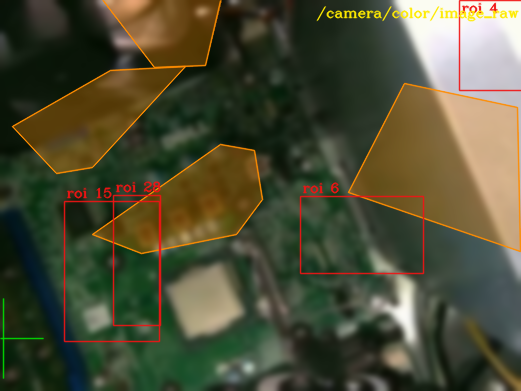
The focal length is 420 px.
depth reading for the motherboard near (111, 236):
227 mm
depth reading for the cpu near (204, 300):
222 mm
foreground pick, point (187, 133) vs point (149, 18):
point (149, 18)
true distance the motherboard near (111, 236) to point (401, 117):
171 mm
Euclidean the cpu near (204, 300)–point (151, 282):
31 mm
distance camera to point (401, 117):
109 mm
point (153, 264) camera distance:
230 mm
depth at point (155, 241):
222 mm
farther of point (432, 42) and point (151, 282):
point (151, 282)
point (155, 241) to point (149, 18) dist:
109 mm
